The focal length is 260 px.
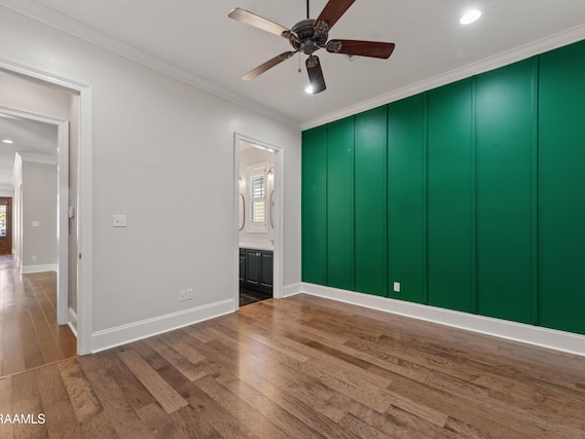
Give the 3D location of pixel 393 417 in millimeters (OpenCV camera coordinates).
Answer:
(633, 1257, 1687)

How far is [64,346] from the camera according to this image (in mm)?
2517

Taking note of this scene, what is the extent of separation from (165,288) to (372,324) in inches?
98.9

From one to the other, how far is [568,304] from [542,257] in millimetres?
470

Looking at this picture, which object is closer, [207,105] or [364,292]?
[207,105]

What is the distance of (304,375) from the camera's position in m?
2.13

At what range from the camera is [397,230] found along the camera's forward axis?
3725mm

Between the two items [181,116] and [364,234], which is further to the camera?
[364,234]

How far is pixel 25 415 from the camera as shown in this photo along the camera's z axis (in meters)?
1.59

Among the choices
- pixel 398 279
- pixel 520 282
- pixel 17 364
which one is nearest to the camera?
pixel 17 364

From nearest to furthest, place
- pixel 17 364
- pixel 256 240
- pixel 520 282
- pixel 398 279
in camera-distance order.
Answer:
pixel 17 364 → pixel 520 282 → pixel 398 279 → pixel 256 240

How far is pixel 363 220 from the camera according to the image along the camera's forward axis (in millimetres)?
4070

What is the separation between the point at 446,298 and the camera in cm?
330

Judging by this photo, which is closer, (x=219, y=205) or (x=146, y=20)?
(x=146, y=20)

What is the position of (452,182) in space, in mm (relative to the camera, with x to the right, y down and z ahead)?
(1948, -451, 3281)

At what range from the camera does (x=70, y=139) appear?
3086 mm

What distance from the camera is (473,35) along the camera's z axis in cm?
259

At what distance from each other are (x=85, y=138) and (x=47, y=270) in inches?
254

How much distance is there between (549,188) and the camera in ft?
8.96

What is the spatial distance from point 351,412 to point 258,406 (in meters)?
0.61

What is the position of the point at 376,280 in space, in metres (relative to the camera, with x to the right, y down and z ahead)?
(1.23, 0.89, 3.90)

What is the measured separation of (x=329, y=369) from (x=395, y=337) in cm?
105

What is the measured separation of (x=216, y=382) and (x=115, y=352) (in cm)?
117
